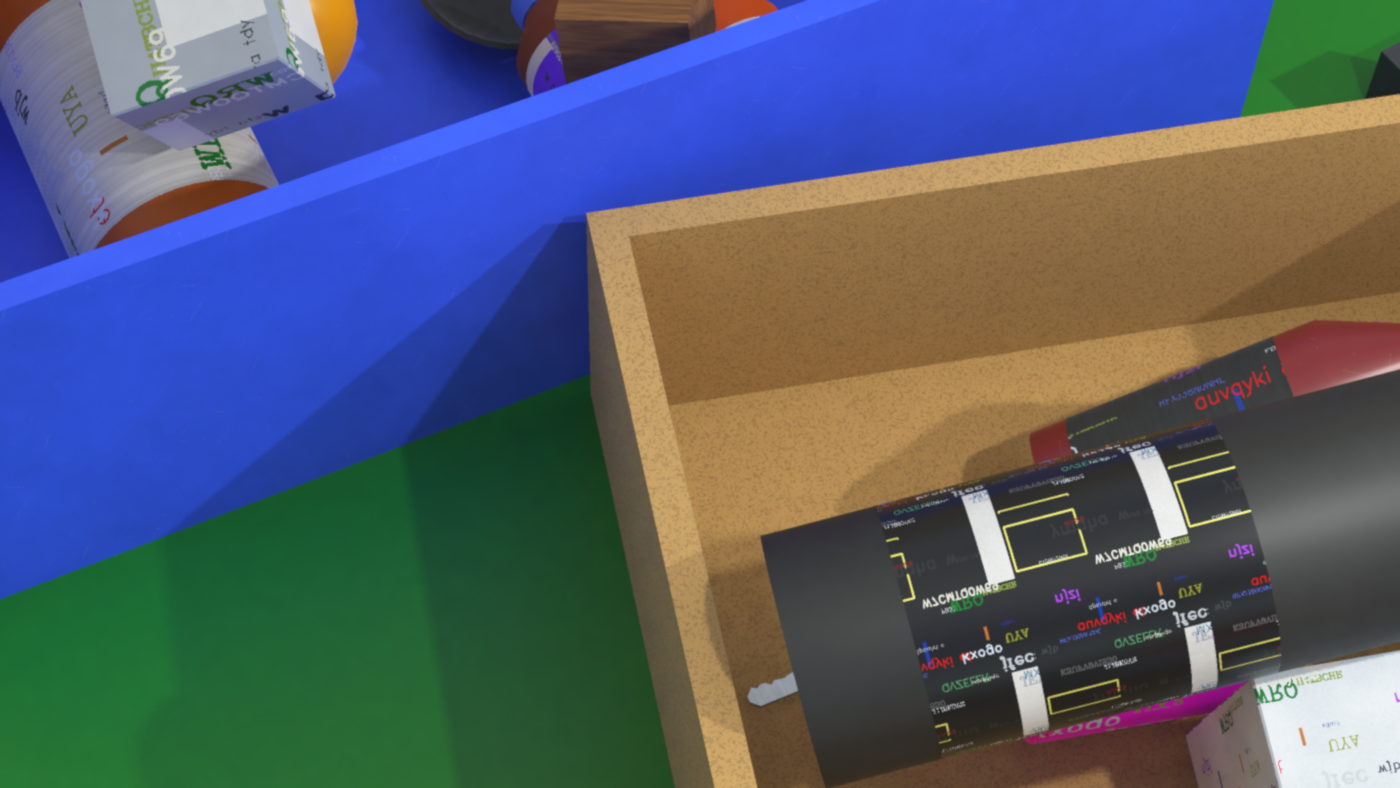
Which has the larger depth value, the point at 428,221 or the point at 36,201?
Of the point at 428,221 and the point at 36,201, the more distant from the viewpoint is the point at 36,201.
depth from camera for the point at 81,112
Use m.
Along the camera's viewing axis, the point at 81,112 is 1.056 metres out.
What is the depth value of the point at 1061,29? Use m.
From the look of it, the point at 1061,29 is 1.054 metres from the camera.
